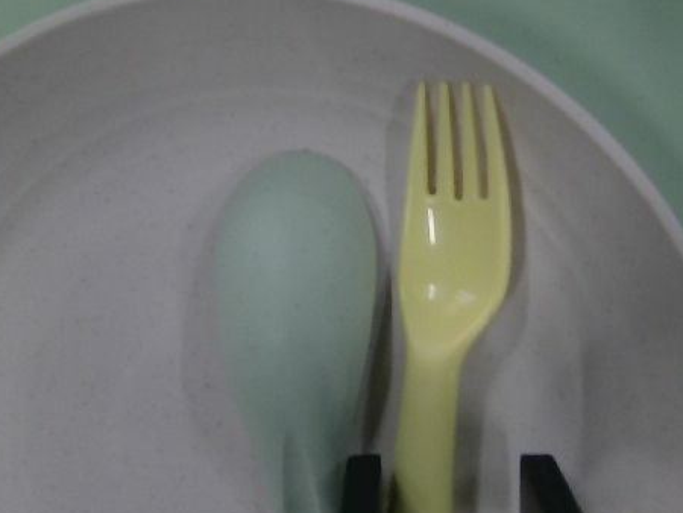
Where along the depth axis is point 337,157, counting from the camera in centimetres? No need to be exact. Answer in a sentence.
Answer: Looking through the camera, point 337,157 is about 16 centimetres away.
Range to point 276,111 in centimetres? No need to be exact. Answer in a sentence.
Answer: Point 276,111 has a depth from the camera of 16 centimetres.
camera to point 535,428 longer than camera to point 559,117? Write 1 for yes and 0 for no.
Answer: 1
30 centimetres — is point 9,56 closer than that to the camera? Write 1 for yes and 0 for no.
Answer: 1
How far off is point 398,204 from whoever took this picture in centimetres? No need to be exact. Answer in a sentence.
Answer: Along the camera's viewing axis, point 398,204 is 16 centimetres out.
